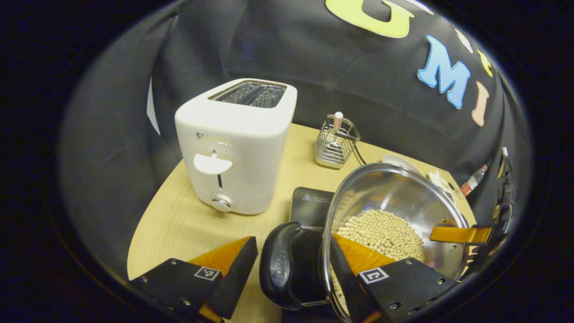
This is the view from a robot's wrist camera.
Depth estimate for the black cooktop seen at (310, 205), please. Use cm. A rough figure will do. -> Roughly 23 cm.
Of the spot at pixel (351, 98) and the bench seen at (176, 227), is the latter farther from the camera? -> nope
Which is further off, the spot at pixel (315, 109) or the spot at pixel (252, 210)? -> The farther one is the spot at pixel (315, 109).
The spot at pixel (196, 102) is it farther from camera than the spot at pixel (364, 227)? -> nope
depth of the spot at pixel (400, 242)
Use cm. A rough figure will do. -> I'd say 18 cm.
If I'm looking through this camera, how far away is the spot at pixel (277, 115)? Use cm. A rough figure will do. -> 16 cm from the camera.
